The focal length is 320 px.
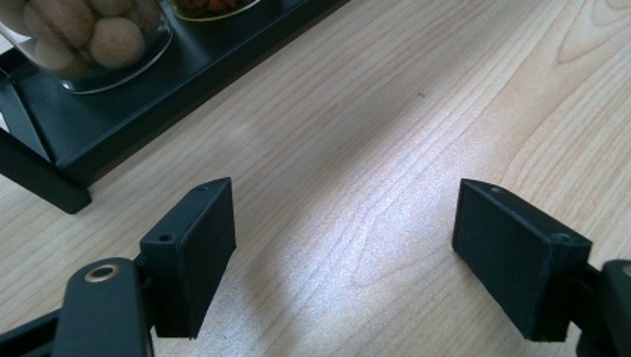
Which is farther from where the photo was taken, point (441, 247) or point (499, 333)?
point (441, 247)

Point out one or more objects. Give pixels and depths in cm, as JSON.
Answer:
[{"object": "table", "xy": [417, 134], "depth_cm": 18.4}]

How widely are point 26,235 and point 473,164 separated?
25.5 cm

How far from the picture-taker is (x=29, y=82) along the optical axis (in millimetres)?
253

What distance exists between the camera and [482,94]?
19.3 cm

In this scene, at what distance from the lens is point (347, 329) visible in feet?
0.443

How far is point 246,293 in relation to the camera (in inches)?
5.90

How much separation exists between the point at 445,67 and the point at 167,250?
0.664 feet

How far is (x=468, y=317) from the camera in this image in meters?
0.130

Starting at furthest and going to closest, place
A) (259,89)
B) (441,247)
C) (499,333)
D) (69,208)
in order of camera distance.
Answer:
1. (259,89)
2. (69,208)
3. (441,247)
4. (499,333)

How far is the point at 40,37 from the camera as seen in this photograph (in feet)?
0.647

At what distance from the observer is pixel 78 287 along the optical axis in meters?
0.062

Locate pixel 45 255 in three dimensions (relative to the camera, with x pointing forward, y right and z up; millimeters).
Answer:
(178, -150, -42)

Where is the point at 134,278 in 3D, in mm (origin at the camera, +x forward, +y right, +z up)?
(65, -37, -20)

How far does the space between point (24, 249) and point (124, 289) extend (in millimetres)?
176

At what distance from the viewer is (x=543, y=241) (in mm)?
69

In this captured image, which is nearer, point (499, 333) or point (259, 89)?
point (499, 333)

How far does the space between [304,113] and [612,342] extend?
175 mm
